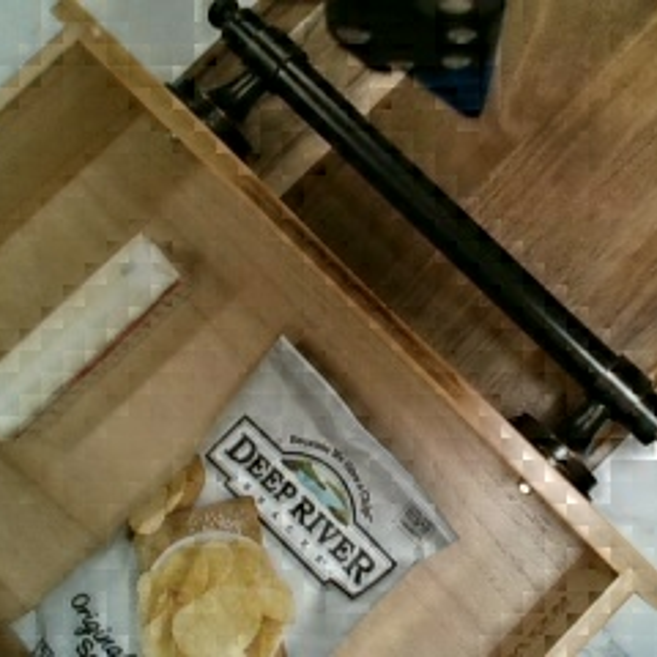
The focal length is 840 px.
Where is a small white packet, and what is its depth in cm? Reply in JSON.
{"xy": [69, 338], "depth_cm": 40.1}
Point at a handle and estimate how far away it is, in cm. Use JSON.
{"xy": [458, 234], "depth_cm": 38.3}
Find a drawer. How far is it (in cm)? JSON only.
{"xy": [6, 220], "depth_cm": 43.3}
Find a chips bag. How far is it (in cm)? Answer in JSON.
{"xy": [297, 532], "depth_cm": 38.8}
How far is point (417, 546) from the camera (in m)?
0.396
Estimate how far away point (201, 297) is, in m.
0.439
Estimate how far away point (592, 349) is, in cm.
37.5
